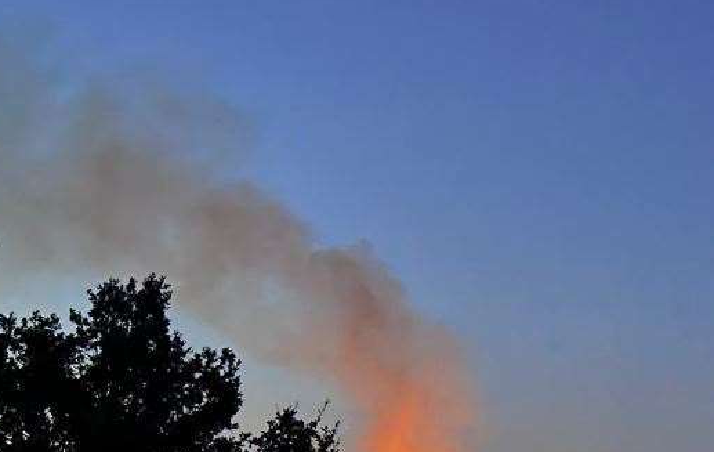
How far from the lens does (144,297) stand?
17.2 metres

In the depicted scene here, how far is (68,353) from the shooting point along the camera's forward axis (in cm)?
1677

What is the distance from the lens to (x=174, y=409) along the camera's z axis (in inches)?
657

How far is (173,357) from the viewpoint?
1693cm

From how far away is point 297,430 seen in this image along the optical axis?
54.8 feet
